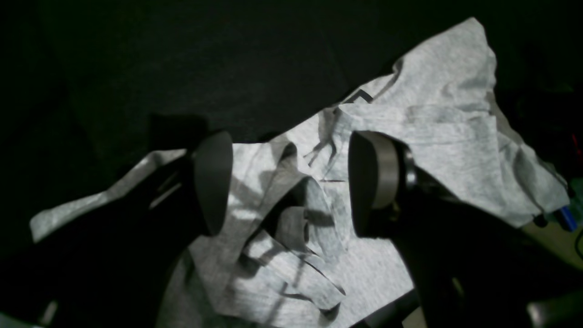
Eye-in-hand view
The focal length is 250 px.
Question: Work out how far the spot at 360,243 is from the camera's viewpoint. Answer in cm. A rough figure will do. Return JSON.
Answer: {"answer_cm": 22}

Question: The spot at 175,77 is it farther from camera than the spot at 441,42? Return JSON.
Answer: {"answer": false}

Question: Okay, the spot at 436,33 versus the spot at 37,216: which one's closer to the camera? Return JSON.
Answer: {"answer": "spot at 37,216"}

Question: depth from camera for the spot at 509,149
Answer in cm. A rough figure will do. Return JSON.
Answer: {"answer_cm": 24}

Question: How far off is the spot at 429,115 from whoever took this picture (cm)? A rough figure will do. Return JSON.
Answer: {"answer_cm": 22}

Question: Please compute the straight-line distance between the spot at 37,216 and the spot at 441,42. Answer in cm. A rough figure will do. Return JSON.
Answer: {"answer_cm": 37}

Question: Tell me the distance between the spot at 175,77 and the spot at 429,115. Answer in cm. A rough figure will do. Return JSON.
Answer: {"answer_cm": 22}

